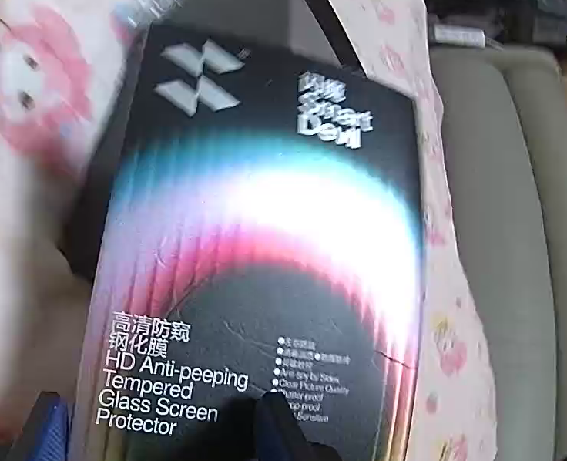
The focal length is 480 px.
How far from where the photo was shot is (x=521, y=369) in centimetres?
96.3

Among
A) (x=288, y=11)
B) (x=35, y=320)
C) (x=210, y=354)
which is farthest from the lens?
(x=288, y=11)

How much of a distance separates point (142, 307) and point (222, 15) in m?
0.185

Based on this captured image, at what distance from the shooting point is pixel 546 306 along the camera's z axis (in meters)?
1.024

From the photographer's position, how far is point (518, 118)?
4.319ft

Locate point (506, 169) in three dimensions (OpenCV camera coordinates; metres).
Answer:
(0.632, -0.179, 1.212)

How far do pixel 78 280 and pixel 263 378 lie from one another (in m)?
0.105

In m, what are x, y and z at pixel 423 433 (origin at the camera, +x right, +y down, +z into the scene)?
(0.210, 0.270, 0.600)

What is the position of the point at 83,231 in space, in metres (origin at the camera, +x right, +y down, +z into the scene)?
(-0.083, 0.000, 0.186)

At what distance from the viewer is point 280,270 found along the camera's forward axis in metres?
0.123

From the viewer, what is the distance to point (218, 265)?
118 mm

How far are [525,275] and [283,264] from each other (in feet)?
3.689

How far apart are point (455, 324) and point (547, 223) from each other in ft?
1.975

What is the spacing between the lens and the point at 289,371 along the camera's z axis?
0.381 ft

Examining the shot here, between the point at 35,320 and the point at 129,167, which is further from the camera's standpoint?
the point at 35,320

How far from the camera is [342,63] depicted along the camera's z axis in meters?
0.357

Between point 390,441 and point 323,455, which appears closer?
point 323,455

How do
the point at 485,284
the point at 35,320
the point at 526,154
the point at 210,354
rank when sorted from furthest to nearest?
1. the point at 526,154
2. the point at 485,284
3. the point at 35,320
4. the point at 210,354

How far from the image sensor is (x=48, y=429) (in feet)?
0.272

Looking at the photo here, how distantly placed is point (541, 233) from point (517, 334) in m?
0.288

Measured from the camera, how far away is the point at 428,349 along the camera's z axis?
0.677 m

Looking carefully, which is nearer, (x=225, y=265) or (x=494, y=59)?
(x=225, y=265)

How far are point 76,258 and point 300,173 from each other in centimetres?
10.6
